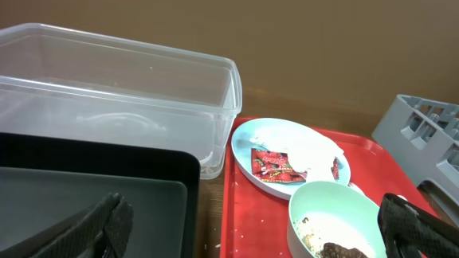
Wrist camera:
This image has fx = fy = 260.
1. Say whether the arm needs to shift left or right to align with the light blue plate at x=282, y=190.
Right.
2. how much further forward from fingertips to the light blue plate at x=282, y=190
19.3 cm.
